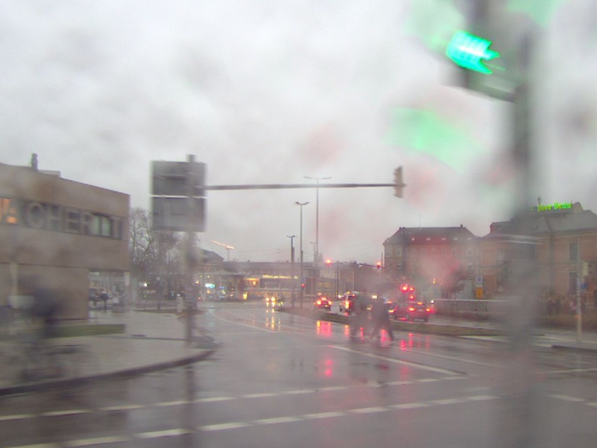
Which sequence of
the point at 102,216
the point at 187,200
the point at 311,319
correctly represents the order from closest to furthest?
the point at 187,200
the point at 102,216
the point at 311,319

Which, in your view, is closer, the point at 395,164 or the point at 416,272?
the point at 395,164

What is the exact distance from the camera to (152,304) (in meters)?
57.7

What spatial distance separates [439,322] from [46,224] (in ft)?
70.8

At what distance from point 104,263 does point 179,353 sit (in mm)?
22817

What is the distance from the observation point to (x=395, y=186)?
901 inches

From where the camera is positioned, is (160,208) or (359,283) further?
(359,283)

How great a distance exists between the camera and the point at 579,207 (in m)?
20.8

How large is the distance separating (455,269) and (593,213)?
3887 cm

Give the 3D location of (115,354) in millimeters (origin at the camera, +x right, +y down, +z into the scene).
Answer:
(-4208, 2876, 12986)

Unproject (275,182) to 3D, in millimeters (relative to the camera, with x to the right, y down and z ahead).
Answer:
(-845, -1400, 21055)

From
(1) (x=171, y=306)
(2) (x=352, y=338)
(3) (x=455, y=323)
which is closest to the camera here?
(2) (x=352, y=338)

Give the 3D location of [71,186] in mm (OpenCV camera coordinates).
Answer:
(-12700, -2016, 32367)

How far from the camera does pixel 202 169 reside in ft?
67.4

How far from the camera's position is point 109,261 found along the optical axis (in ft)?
115

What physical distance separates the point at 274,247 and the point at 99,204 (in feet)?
141

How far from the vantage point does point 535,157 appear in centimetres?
303

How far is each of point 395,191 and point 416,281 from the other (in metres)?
47.6

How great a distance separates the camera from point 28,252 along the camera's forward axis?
29266 mm

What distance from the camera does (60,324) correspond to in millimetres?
8551

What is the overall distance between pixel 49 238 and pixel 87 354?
2403 centimetres

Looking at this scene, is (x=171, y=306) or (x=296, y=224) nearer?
(x=171, y=306)

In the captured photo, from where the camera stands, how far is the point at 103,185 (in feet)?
114
